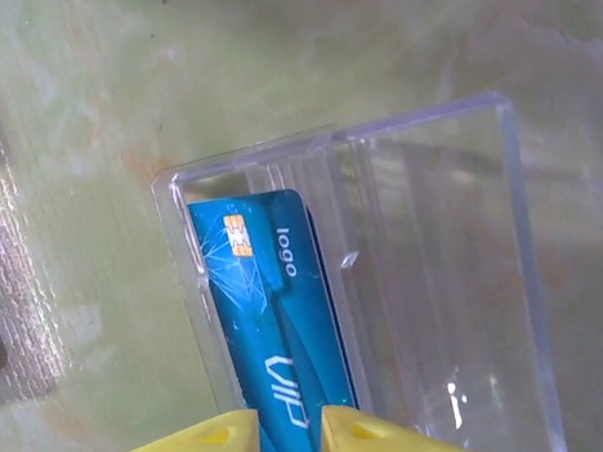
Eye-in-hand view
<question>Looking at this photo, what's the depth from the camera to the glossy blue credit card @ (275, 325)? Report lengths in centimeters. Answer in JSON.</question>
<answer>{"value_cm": 12.6}</answer>
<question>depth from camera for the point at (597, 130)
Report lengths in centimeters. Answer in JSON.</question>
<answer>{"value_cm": 15.3}</answer>
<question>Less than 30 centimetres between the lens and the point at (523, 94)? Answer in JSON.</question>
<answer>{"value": true}</answer>
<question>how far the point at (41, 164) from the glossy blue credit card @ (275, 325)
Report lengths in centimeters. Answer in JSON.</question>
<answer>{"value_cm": 9.0}</answer>
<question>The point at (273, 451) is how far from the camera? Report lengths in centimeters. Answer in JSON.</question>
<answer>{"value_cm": 14.4}</answer>
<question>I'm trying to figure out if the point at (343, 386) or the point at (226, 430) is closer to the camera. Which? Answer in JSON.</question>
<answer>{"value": "point at (226, 430)"}</answer>
